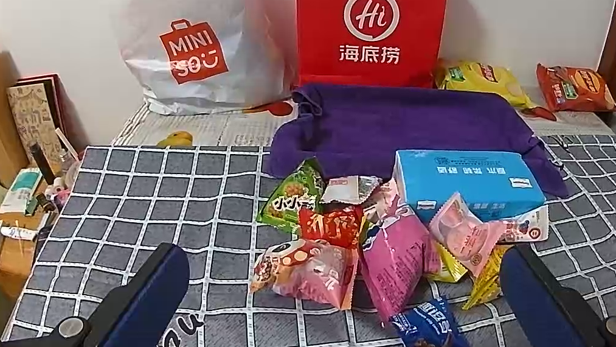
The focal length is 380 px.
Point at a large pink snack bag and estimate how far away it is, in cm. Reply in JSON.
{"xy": [394, 248], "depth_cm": 29.1}
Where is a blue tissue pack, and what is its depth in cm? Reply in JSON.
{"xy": [495, 182], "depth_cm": 36.5}
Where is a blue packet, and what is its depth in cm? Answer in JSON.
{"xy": [431, 333], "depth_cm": 25.7}
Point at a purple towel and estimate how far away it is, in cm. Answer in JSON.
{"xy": [353, 127], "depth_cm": 55.0}
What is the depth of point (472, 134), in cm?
54.3
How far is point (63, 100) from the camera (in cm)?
69.4
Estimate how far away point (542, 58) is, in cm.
71.2
